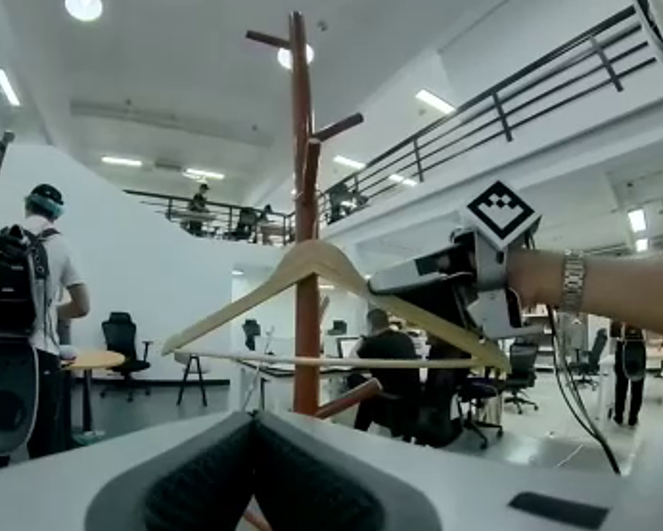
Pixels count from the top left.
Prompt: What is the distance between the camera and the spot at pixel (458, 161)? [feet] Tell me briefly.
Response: Roughly 13.8 ft.

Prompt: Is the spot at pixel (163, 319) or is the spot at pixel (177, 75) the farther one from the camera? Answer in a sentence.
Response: That would be the spot at pixel (177, 75).

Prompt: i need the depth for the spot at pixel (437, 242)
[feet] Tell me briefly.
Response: Roughly 16.4 ft from the viewpoint.

